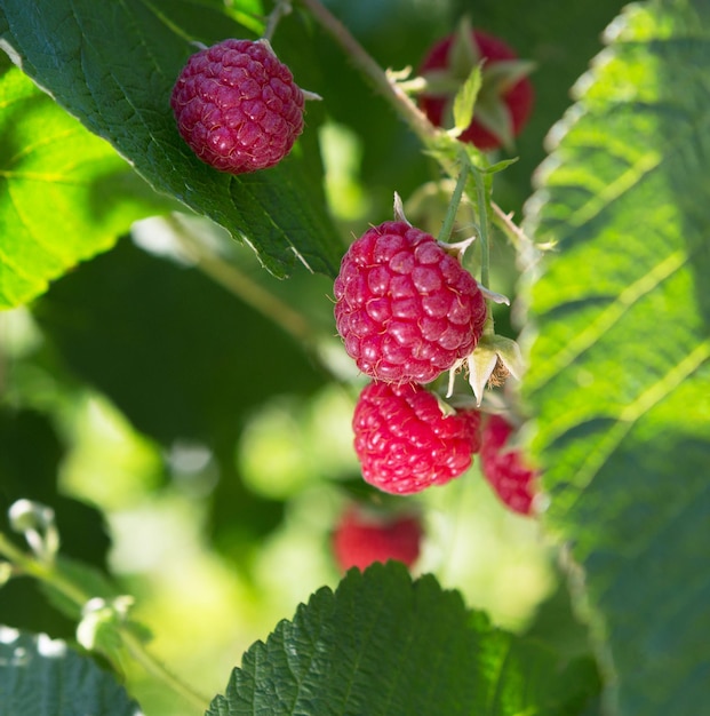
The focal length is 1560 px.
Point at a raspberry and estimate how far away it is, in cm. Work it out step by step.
Pixel: (406, 304)
Edges: (367, 231), (440, 373)
Span in the image = √((440 - 367)² + (373 - 231)²) = 160 px
Physical span ≈ 1.9 cm
Depth = focal length · physical span / span in the image = 1560 · 1.9 / 160 = 18.5 cm
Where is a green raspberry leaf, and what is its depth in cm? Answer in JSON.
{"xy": [467, 101], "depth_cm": 20.2}
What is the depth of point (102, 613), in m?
0.215
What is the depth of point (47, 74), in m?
0.190
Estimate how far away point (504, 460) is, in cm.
23.4
